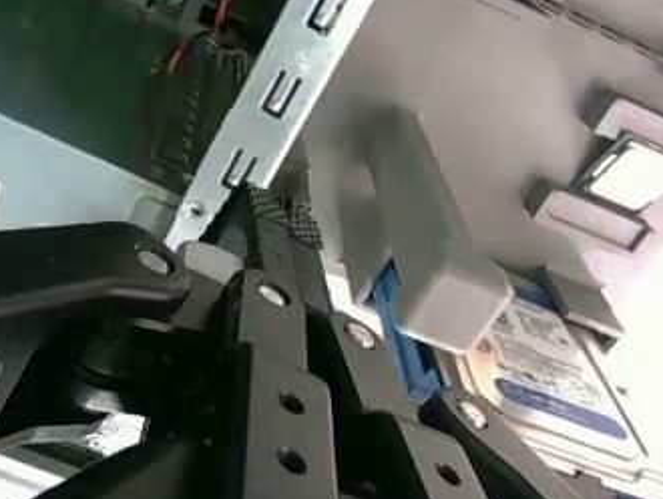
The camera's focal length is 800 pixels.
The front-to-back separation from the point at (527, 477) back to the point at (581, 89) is 0.26 metres.
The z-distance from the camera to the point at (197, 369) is 0.11 metres.
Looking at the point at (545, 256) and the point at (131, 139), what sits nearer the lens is the point at (131, 139).
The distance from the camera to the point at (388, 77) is 0.36 metres.
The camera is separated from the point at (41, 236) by 0.10 metres.
